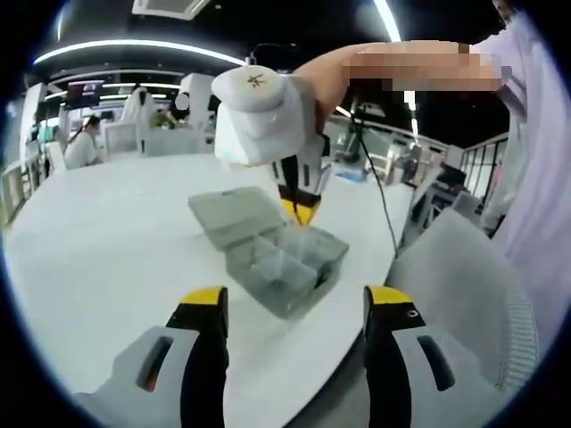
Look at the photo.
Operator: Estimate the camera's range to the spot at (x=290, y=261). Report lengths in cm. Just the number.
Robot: 23.6
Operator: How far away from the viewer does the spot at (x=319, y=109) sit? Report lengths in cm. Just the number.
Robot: 14.7
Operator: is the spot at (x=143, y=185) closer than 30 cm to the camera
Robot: no
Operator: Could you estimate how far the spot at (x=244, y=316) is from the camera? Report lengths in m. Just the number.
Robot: 0.191
